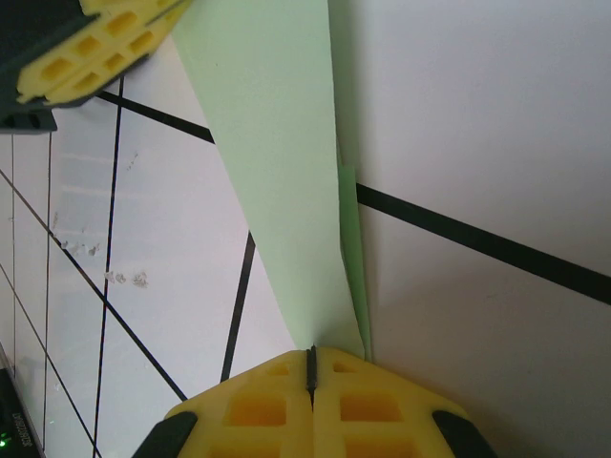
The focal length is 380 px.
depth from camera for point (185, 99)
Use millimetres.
129 mm.

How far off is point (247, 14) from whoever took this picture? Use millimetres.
101 mm.

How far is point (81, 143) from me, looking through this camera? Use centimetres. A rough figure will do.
20 cm.

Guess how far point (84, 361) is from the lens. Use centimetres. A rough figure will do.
23 cm.

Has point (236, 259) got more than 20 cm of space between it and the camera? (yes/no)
No.

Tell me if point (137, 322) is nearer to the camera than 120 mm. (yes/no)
No.

